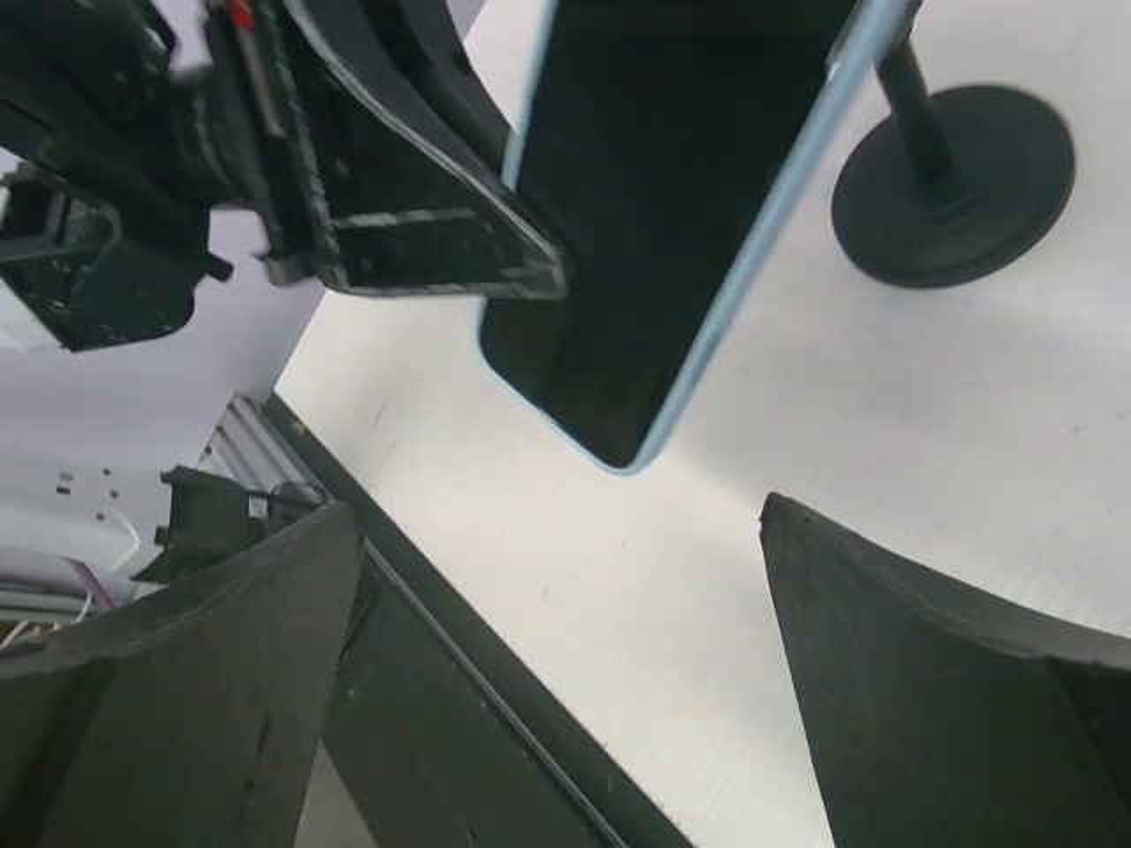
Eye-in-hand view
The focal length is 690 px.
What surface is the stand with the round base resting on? It is resting on a white tabletop with a dark edge.
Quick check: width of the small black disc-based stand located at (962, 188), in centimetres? roughly 10.7 centimetres
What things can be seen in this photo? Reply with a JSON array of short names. ["table", "round-based stand", "flat rectangular object with a pale blue edge", "robot gripper", "gripper fingers at the bottom edge", "metal frame"]
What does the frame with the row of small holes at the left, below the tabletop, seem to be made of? Metal, painted or coated white
